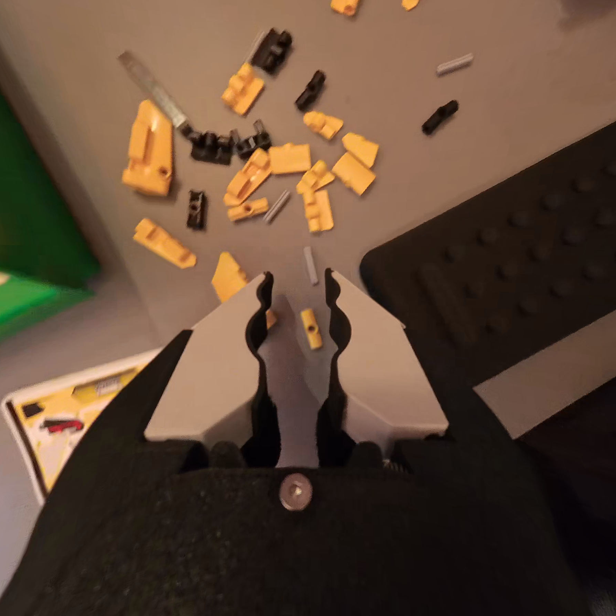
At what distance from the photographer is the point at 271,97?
16.8 cm

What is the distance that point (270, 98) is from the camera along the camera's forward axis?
168mm

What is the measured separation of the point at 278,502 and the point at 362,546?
15 millimetres

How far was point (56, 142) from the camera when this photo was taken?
16.0 cm

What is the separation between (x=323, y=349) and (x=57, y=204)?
17.7 centimetres

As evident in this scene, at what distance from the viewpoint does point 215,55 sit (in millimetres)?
164

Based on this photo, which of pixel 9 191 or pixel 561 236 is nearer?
pixel 9 191

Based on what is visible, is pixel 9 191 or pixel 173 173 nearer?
pixel 9 191

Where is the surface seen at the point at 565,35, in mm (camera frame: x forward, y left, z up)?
(179, -168, 178)

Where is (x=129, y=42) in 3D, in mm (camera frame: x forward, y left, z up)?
(160, 108, 160)

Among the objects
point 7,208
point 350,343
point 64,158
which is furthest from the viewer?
point 64,158

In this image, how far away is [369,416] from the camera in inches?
2.68

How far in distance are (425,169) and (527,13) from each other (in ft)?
0.394

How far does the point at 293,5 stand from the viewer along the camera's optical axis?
0.165m

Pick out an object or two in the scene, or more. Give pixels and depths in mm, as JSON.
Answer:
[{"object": "black perforated mat", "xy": [508, 255], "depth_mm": 162}, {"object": "small yellow connector", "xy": [311, 328], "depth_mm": 176}, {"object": "printed sheet", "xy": [55, 419], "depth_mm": 170}, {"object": "short grey axle", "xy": [310, 264], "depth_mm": 172}]

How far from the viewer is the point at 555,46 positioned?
0.179m

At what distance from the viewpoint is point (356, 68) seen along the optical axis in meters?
0.171

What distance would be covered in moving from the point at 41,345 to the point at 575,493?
1.163 ft
